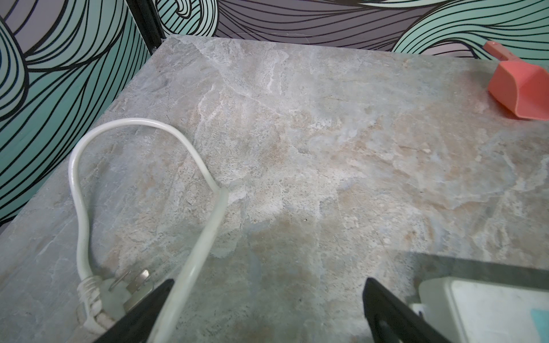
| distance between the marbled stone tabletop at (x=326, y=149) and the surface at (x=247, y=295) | 6.1 inches |
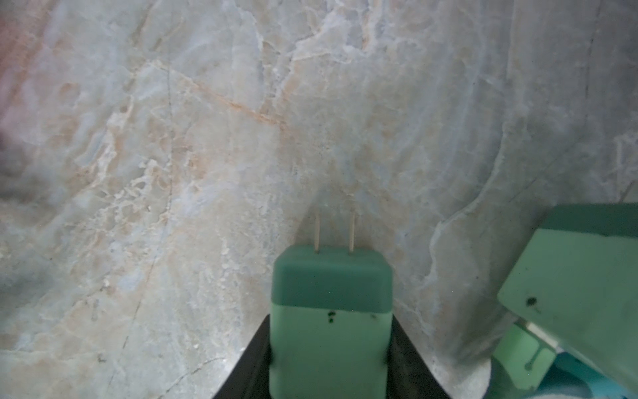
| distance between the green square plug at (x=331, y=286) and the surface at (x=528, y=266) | 2.9 inches |
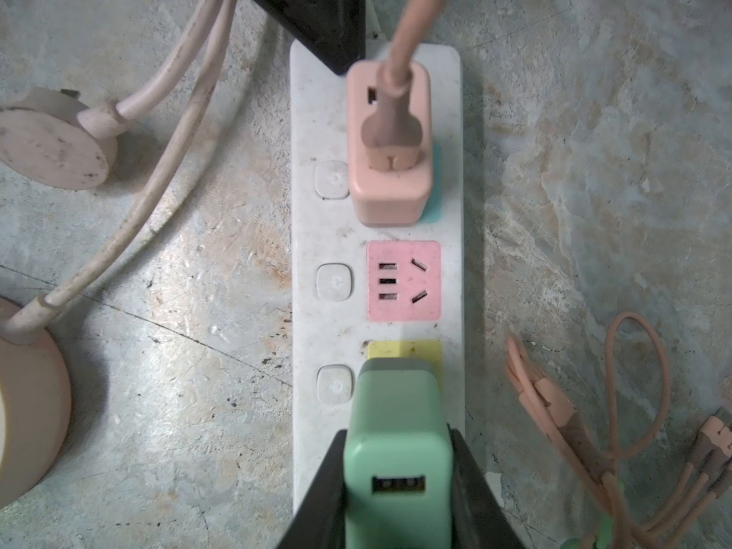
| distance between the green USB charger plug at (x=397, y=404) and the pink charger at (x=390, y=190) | 2.2 inches |
